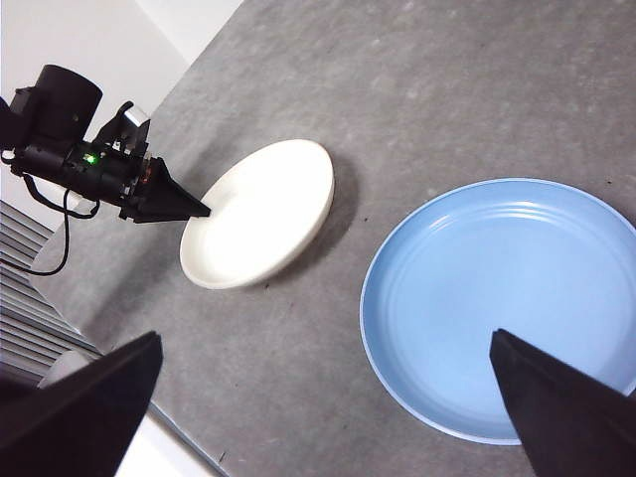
Question: The white plate at x=270, y=203 — left of the gripper or not? Reply YES or NO.
Answer: YES

Question: what's the forward distance to the white plate at x=270, y=203 from the fingertips along the tool axis
Answer: Something like 0.382 m.

Question: What depth does the camera see the blue plate at x=531, y=257 at?
Answer: Roughly 0.337 m.

Question: Is the gripper to the left of the blue plate at x=531, y=257 in the image? Reply YES or NO.
Answer: YES

